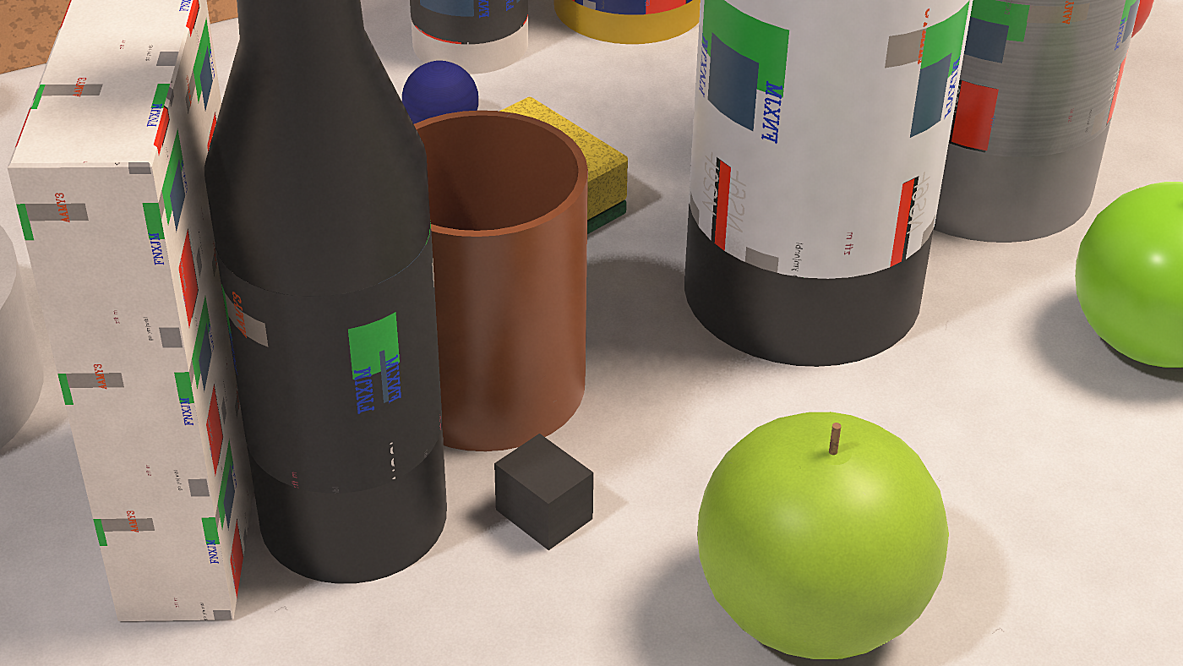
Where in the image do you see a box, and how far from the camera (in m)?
(139, 298), 0.459 m

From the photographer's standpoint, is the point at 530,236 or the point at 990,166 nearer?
the point at 530,236

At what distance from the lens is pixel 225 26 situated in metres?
0.804

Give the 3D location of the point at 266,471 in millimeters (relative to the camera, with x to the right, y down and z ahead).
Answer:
(-97, 41, 533)

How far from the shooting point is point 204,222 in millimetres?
501

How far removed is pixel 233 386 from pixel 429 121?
0.362 feet

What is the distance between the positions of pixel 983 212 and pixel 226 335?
11.82 inches

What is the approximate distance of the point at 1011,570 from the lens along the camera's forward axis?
56.1cm

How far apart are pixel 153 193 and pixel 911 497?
0.222 meters

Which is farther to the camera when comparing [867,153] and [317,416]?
[867,153]

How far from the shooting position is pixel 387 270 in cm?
48.3

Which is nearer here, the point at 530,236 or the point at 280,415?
the point at 280,415

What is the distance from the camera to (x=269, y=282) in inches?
18.85

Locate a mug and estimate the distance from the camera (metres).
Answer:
[507,275], 0.552 metres

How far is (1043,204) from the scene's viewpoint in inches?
26.78

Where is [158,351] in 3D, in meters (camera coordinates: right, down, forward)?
(-0.114, 0.005, 0.471)

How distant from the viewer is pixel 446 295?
0.557 m

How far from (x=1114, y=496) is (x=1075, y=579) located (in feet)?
0.136

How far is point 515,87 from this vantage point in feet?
2.522
